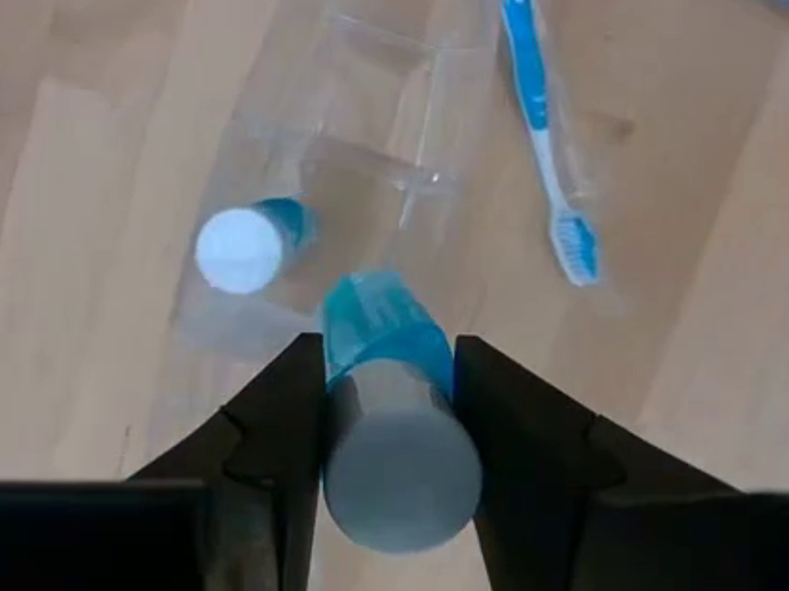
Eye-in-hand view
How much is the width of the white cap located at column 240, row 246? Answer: 23 mm
